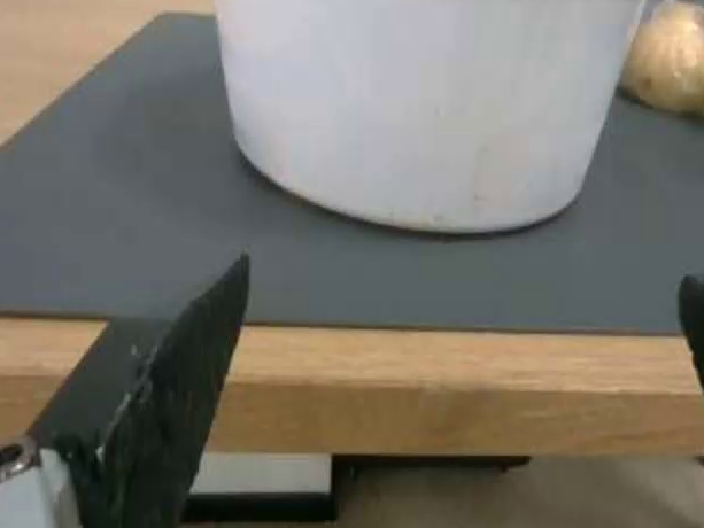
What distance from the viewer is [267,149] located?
24.4 cm

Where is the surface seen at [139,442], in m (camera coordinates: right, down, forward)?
(-0.031, 0.020, 0.086)

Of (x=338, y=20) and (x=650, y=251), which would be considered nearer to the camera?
(x=338, y=20)

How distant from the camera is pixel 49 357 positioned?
6.67 inches

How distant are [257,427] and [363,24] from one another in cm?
10.6

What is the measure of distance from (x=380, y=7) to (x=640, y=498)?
4.085ft

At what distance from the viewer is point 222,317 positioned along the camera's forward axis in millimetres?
117

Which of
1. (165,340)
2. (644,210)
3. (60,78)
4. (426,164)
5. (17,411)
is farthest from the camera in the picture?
(60,78)

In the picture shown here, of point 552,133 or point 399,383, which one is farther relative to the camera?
point 552,133

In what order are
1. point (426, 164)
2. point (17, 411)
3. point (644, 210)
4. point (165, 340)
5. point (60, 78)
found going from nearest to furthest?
point (165, 340) < point (17, 411) < point (426, 164) < point (644, 210) < point (60, 78)

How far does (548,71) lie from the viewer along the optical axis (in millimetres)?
202

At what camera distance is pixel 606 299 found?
0.204 metres

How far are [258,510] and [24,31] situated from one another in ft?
2.692

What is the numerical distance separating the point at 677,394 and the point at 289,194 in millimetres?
164

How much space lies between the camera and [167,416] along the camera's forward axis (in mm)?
94

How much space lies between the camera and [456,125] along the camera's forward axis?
20.5 centimetres

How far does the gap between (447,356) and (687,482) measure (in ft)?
4.329

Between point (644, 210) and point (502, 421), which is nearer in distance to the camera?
point (502, 421)

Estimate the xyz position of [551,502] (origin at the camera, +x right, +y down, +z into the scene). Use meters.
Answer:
(0.429, 0.383, 1.146)

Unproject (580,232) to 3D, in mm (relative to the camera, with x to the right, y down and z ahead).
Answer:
(104, -11, 244)

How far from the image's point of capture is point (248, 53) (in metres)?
0.232

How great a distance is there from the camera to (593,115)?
0.765 ft

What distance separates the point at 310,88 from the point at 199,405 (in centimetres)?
12.8
